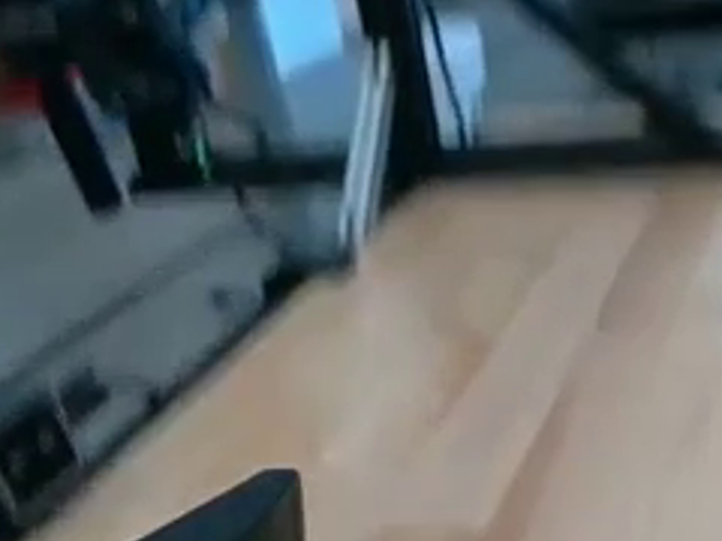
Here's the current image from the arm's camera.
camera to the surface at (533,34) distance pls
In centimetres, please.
around 69.5 centimetres
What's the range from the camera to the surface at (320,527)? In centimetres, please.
around 38.5 centimetres
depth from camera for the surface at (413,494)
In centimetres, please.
around 39.0 centimetres
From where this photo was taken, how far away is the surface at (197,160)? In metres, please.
around 0.876 metres
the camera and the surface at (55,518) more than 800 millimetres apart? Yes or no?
no
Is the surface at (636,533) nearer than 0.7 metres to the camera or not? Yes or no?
yes
